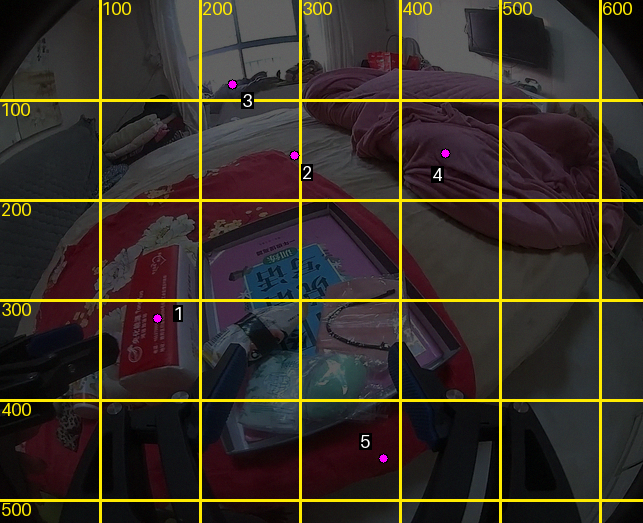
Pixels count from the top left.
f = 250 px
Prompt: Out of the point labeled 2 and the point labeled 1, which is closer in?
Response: the point labeled 1

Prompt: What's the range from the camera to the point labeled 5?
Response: approx. 17.9 centimetres

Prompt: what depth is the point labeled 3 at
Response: approx. 201.0 centimetres

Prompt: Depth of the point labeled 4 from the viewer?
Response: approx. 34.5 centimetres

